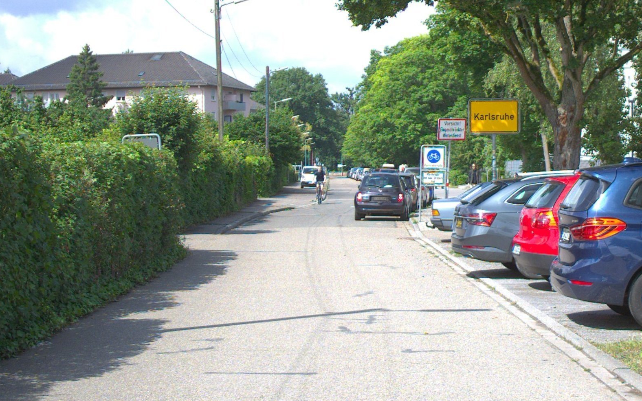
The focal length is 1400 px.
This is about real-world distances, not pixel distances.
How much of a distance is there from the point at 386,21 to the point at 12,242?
55.1 ft

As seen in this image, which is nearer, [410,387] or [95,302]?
[410,387]

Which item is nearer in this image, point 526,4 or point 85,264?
point 85,264

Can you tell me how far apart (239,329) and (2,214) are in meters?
3.71

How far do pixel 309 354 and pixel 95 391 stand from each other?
100 inches

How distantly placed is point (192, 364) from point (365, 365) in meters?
1.41

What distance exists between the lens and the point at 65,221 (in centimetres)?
1391

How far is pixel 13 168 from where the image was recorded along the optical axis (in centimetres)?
1080

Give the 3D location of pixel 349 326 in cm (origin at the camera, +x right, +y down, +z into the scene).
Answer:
(29, 126, 1401)

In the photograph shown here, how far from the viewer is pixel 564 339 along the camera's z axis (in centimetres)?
1298

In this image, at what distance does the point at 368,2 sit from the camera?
83.7ft

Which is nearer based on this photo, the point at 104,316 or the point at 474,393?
the point at 474,393

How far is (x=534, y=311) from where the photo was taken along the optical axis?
15.5 meters

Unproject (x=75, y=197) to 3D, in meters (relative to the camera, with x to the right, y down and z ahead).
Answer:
(-2.55, -0.03, 14.50)

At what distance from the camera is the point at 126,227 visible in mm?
17307

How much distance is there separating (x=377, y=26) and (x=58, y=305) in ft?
49.3

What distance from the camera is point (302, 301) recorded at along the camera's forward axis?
16.8 m

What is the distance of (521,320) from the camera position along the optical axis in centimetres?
1470

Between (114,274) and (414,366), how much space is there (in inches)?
308

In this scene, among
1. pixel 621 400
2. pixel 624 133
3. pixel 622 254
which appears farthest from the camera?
pixel 624 133

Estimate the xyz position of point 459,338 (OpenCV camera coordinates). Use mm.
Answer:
(1292, 1279, 13027)

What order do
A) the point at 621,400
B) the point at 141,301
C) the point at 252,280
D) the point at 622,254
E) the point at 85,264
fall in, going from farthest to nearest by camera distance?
the point at 252,280 → the point at 141,301 → the point at 85,264 → the point at 622,254 → the point at 621,400

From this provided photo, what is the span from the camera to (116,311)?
15.4m
